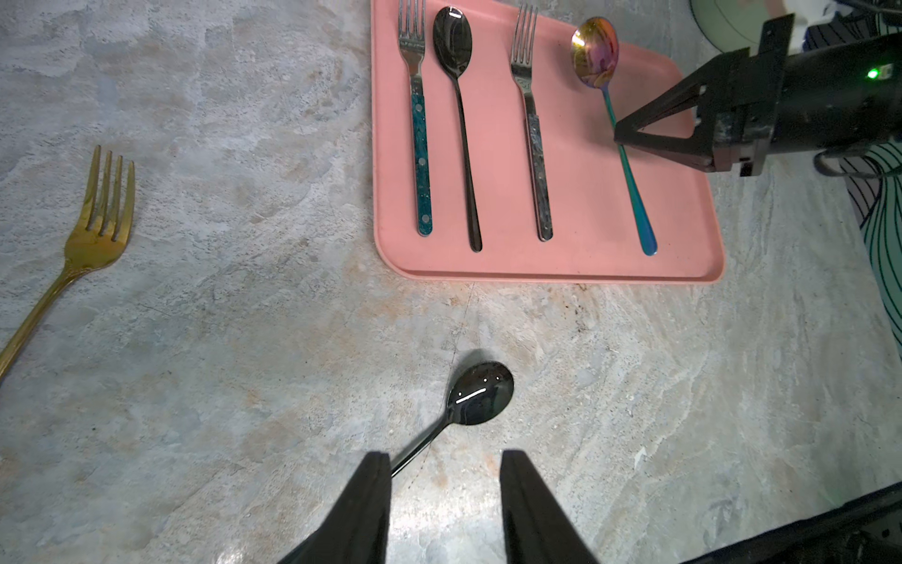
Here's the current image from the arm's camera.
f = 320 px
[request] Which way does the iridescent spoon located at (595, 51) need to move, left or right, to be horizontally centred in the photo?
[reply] left
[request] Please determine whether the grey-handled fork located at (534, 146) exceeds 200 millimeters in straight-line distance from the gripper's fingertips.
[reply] yep
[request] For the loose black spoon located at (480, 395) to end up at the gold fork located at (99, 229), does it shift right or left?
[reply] left
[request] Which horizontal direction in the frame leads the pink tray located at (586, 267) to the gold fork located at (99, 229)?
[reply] left
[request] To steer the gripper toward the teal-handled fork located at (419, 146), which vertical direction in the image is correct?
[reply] up
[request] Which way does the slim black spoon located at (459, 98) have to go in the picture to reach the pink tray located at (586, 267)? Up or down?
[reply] down
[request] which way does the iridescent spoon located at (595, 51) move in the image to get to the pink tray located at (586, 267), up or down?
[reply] down
